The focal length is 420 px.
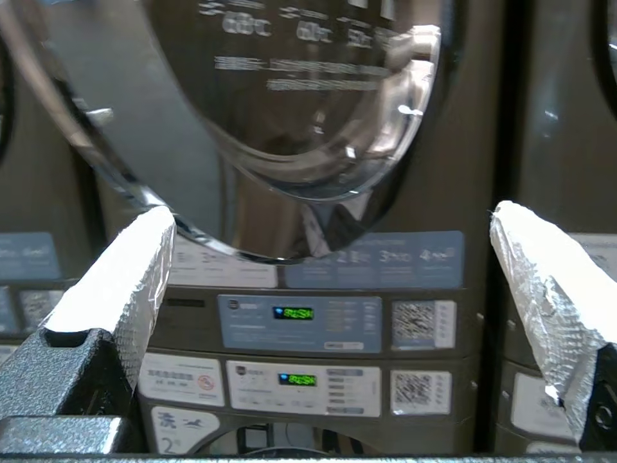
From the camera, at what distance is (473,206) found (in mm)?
642

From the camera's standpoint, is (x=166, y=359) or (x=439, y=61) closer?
(x=439, y=61)

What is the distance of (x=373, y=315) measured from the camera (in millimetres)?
700

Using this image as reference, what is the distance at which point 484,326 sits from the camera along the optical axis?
72.1 cm

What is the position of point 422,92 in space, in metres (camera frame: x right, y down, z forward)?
(0.145, -0.176, 0.536)

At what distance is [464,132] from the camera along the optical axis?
2.015 ft

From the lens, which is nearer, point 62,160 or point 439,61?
point 439,61

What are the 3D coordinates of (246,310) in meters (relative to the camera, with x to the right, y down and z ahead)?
(-0.108, 0.137, 0.730)

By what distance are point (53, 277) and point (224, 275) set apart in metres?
0.356

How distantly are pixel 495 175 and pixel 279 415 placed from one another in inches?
22.32

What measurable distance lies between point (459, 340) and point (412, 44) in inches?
18.40

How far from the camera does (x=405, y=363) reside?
2.369ft

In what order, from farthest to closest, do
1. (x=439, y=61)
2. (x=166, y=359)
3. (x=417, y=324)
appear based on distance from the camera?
(x=166, y=359), (x=417, y=324), (x=439, y=61)

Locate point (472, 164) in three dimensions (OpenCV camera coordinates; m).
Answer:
(0.244, -0.100, 0.627)

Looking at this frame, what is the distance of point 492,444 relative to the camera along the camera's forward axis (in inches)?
29.57

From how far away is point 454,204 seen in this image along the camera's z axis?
25.10 inches

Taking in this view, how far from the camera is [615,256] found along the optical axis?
0.592 metres

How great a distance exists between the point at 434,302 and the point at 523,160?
0.253 m

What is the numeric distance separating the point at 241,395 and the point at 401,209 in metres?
0.456

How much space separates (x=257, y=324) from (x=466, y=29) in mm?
558

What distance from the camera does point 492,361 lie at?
0.732 metres

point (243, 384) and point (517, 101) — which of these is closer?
point (517, 101)

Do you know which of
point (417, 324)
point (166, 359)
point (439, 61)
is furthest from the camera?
point (166, 359)
